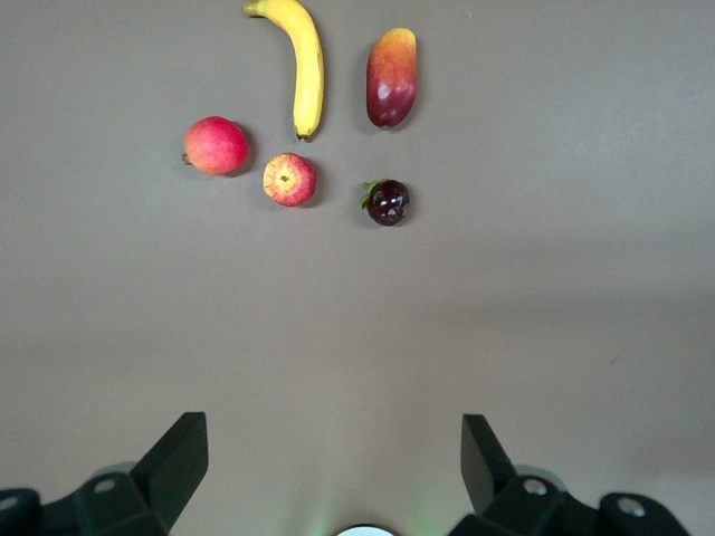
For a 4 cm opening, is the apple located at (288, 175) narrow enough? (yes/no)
no
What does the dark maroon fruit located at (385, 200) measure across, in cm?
6.3 cm
